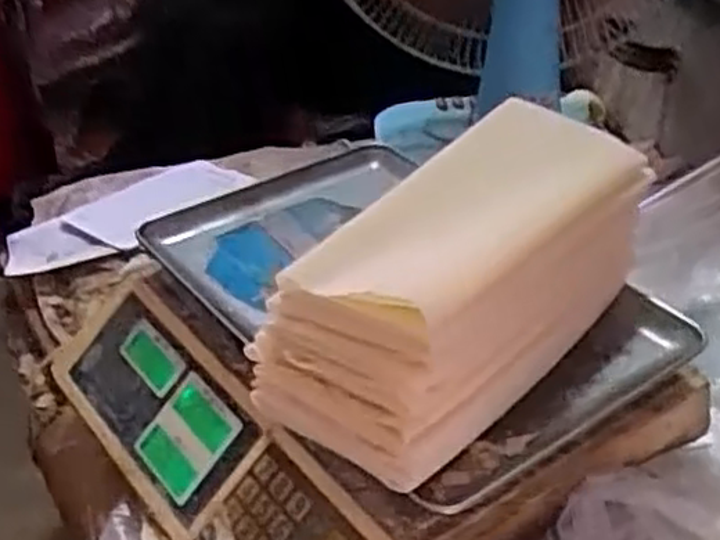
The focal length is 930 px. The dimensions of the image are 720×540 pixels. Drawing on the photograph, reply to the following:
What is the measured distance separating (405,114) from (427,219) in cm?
49.7

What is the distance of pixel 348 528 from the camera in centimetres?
50.0

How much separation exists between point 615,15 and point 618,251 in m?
0.47

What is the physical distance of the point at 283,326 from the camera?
0.51 metres

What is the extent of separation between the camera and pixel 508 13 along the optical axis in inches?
31.42

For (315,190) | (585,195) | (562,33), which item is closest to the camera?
(585,195)

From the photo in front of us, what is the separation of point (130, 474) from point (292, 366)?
0.16 m

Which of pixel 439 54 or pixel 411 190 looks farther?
pixel 439 54

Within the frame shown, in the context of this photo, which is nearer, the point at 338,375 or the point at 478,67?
the point at 338,375

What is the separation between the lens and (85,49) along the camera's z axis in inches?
64.87

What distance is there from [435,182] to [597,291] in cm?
12.3

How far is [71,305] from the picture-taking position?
0.83 metres

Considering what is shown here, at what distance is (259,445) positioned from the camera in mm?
552

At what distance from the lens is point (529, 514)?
0.51 metres

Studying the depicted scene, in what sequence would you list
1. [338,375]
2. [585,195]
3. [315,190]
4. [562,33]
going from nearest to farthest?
[338,375] < [585,195] < [315,190] < [562,33]

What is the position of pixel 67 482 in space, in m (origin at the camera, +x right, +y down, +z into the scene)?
(-0.210, 0.152, 0.666)

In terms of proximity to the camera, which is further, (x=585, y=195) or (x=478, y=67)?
(x=478, y=67)

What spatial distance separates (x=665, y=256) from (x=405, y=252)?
0.35 m

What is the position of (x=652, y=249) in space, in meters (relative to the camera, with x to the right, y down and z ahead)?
(0.244, -0.017, 0.773)

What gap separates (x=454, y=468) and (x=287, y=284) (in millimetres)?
134

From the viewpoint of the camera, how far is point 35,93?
5.338 feet

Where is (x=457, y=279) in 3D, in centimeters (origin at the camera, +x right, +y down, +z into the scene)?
(5.0, 0.5, 47.8)

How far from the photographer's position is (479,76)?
930mm
